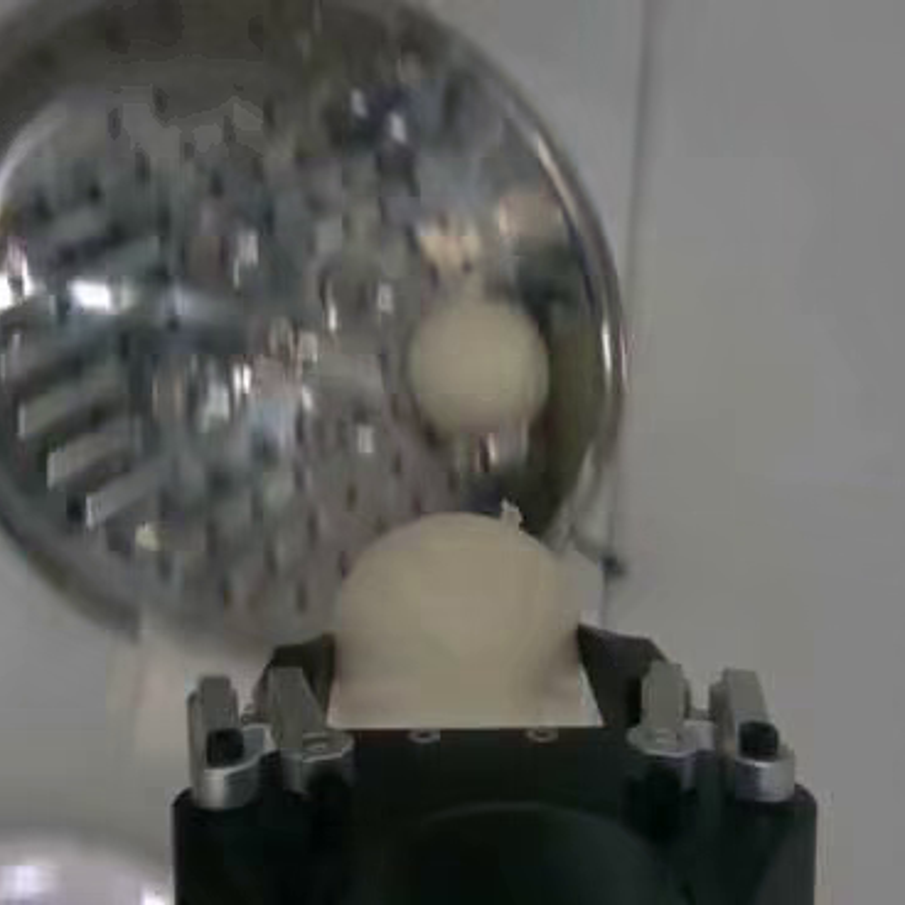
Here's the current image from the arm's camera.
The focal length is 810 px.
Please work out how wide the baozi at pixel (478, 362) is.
2.7 in
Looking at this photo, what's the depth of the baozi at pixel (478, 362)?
15.8 in
